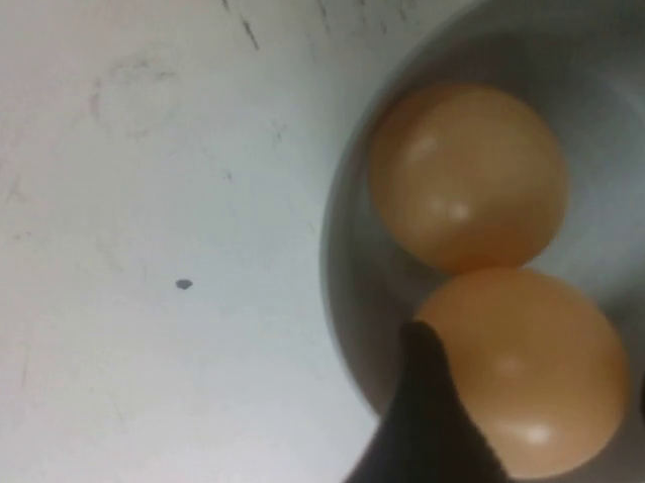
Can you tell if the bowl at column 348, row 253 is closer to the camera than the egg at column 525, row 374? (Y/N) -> N.
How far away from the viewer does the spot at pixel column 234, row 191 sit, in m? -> 0.181 metres.
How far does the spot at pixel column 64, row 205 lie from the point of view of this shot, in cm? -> Somewhere near 17.8 centimetres.
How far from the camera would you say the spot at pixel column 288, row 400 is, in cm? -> Approximately 19.4 centimetres.
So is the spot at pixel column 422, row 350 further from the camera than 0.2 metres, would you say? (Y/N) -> N.
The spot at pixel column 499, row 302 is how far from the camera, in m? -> I'd estimate 0.140 metres.
